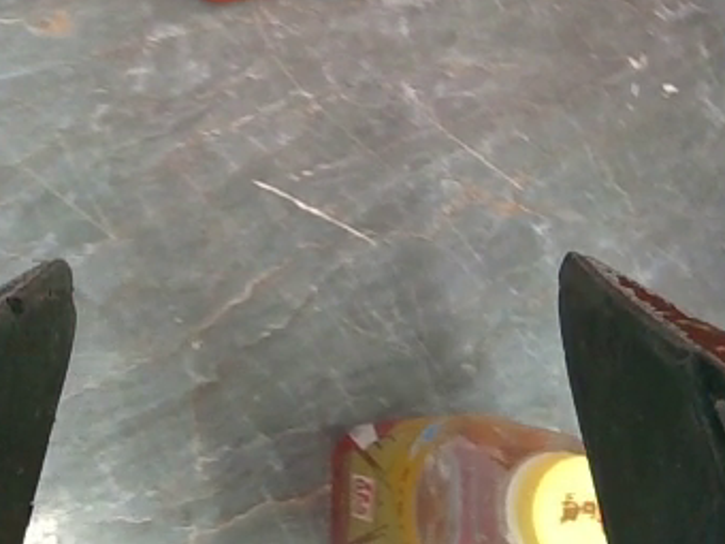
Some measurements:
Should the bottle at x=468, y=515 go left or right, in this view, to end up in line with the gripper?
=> left
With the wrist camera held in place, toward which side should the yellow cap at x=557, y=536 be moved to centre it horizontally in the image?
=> left
